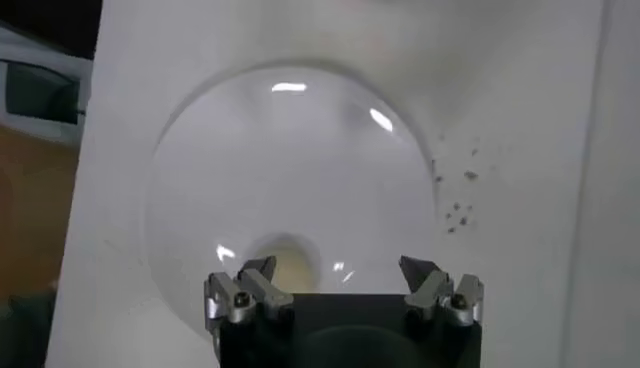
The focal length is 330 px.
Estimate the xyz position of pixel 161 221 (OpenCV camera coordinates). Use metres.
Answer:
(-0.168, 0.037, 0.338)

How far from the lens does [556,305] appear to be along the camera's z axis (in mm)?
382

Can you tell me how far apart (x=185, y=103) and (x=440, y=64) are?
281 millimetres

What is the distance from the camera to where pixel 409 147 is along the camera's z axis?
1.163 feet

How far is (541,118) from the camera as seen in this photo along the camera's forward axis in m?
0.38

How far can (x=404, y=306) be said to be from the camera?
0.503 ft

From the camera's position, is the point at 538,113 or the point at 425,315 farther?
the point at 538,113

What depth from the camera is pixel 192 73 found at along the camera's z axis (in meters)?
0.34

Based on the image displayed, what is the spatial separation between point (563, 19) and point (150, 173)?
49.5 cm

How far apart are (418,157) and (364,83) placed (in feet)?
0.33

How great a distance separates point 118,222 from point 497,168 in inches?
16.41

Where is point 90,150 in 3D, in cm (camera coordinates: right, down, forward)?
(-23.9, -3.6, 33.3)

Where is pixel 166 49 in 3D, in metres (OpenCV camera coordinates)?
(-0.164, -0.141, 0.338)

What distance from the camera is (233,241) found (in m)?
0.34

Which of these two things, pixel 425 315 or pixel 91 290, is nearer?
pixel 425 315

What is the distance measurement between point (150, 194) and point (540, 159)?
17.11 inches

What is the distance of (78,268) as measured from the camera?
1.092 ft

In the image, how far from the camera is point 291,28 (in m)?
0.35

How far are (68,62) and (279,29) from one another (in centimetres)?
69.7

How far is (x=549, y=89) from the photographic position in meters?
0.38
